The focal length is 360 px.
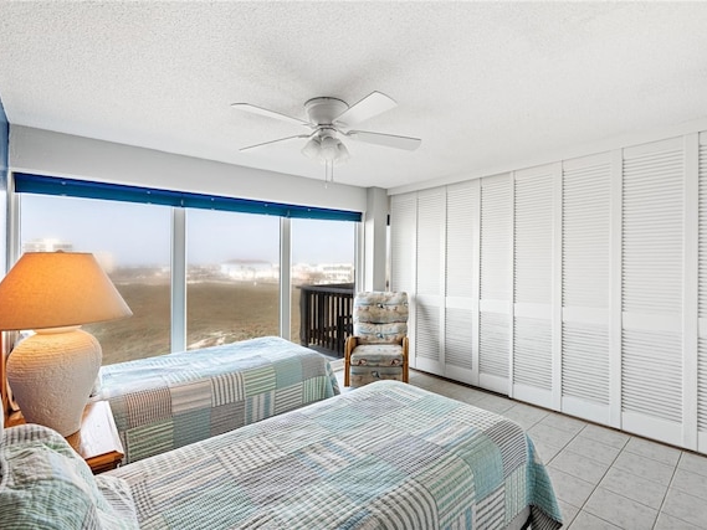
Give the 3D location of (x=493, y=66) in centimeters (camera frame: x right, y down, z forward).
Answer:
(72, -102, 180)

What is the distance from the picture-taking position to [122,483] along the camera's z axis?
1.32m

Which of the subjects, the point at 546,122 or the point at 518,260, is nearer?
the point at 546,122

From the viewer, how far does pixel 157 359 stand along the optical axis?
117 inches

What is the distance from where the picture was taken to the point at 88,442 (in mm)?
1548

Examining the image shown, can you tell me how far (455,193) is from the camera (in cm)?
412

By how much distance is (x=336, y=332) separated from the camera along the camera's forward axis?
4.91m

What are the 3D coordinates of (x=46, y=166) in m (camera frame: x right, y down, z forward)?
(-2.32, -0.74, 2.83)

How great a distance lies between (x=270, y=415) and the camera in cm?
263

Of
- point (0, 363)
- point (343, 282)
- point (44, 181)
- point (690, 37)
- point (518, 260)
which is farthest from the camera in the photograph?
point (343, 282)

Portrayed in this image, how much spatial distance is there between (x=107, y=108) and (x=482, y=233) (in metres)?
3.41

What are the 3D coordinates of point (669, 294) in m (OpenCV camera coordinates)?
(2.43, 0.23, 2.63)

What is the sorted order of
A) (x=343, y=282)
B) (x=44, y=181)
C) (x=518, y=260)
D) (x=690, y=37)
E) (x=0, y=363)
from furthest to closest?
(x=343, y=282) → (x=518, y=260) → (x=44, y=181) → (x=0, y=363) → (x=690, y=37)

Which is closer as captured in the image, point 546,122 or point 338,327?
point 546,122

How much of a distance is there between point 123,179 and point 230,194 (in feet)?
2.99

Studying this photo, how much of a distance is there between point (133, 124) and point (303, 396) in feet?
7.78

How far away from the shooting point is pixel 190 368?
268 cm

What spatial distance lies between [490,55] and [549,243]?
219 centimetres

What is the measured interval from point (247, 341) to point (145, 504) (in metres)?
2.16

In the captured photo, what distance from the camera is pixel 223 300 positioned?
12.6 ft

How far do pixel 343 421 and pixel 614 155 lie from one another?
3004 millimetres

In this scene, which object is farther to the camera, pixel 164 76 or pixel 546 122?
pixel 546 122

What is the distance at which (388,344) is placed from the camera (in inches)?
161
